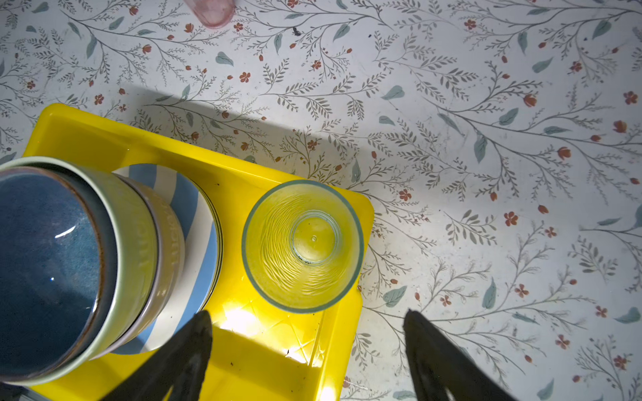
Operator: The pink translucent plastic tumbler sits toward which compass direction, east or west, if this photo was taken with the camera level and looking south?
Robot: east
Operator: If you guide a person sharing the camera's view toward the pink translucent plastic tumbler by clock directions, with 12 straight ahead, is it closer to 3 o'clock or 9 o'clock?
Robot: 9 o'clock
